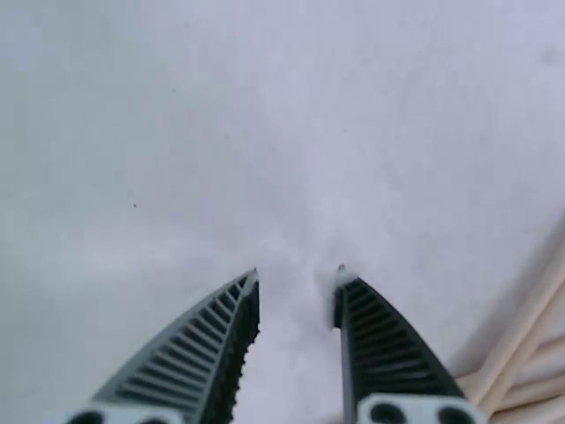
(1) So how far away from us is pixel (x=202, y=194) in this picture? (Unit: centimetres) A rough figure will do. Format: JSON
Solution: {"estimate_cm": 14}
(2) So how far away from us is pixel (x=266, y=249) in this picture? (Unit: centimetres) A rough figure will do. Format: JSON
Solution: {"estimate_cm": 14}
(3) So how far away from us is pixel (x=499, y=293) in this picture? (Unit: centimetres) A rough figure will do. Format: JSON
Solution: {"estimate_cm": 15}
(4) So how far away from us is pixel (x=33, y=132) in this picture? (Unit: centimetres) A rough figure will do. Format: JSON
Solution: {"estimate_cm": 13}
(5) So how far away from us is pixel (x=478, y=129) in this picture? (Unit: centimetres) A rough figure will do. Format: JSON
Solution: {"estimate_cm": 14}
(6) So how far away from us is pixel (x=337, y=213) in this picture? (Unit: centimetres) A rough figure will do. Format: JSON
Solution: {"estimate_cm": 14}
